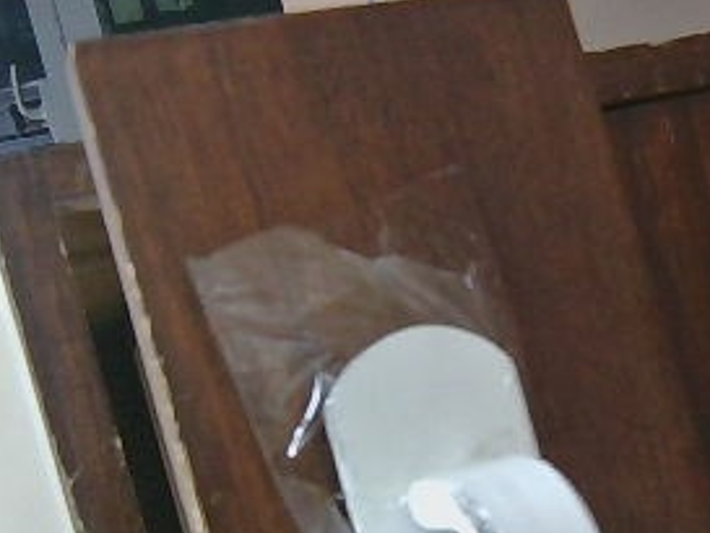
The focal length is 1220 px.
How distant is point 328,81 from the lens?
0.191m

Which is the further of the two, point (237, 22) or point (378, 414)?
point (237, 22)

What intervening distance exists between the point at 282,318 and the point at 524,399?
1.44 inches

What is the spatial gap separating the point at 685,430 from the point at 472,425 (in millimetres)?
43

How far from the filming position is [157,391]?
175 millimetres

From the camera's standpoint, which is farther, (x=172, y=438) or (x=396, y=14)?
(x=396, y=14)

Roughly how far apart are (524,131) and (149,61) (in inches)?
2.27

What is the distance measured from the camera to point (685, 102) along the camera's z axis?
287 mm

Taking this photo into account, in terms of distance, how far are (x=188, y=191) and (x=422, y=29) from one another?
45mm

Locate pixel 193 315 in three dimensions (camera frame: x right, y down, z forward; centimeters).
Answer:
(-2.2, 0.7, 17.5)

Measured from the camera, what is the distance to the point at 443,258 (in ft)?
0.607

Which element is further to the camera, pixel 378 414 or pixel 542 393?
pixel 542 393

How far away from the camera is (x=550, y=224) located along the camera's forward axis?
0.628 feet

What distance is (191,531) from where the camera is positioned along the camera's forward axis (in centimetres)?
17.5

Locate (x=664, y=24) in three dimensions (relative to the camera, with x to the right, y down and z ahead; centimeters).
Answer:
(9.6, -7.5, 37.9)

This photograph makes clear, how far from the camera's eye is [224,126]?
186 millimetres

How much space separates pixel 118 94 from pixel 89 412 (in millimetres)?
89

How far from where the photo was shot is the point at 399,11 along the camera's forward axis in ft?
0.643

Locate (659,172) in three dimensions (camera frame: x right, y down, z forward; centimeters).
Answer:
(7.1, -2.2, 28.3)

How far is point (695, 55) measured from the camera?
0.287 meters

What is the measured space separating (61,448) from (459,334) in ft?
0.368
